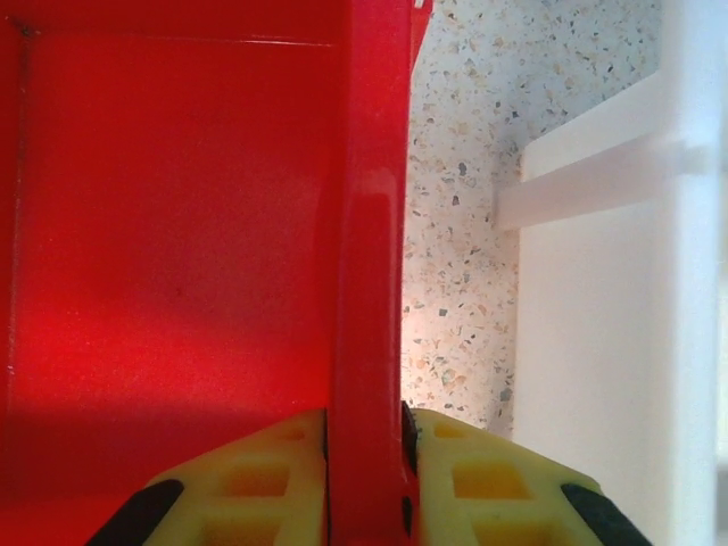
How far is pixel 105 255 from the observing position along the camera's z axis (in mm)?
128

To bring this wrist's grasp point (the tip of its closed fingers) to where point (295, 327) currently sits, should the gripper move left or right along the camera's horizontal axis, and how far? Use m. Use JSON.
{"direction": "left", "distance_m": 0.022}

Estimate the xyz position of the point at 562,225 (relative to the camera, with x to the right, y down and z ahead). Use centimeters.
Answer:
(7.4, -1.7, 16.4)

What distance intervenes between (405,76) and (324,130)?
64mm

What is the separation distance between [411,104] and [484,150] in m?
0.03

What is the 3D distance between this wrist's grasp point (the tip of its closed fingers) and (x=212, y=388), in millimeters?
58

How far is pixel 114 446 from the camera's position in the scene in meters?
0.13

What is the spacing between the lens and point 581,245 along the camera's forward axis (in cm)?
15.7

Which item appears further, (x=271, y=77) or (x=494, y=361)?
(x=494, y=361)

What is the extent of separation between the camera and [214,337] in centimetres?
12.9

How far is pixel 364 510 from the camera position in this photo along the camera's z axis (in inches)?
2.54

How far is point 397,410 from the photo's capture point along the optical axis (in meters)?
0.07

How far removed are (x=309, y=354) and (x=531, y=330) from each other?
0.09 metres

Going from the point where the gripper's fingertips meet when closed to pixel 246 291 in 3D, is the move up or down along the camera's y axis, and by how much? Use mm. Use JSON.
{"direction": "up", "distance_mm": 29}

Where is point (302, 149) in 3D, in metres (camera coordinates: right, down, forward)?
(-0.018, -0.036, 0.131)

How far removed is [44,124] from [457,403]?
0.16 meters

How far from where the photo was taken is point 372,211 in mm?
69

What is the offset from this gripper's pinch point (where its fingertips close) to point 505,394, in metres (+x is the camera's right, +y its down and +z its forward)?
(0.051, 0.010, 0.068)

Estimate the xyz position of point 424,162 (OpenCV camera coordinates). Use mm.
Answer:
(22, -39, 157)

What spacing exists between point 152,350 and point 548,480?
0.11 metres

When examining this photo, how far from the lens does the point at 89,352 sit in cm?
12.7

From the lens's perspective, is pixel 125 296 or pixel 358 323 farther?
pixel 125 296

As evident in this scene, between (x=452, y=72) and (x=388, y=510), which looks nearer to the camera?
(x=388, y=510)

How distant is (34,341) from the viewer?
12.5cm

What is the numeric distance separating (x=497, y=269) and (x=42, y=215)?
0.15m

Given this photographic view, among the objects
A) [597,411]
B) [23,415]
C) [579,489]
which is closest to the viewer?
[579,489]

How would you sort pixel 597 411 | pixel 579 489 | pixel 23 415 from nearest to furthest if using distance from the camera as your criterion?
pixel 579 489
pixel 23 415
pixel 597 411
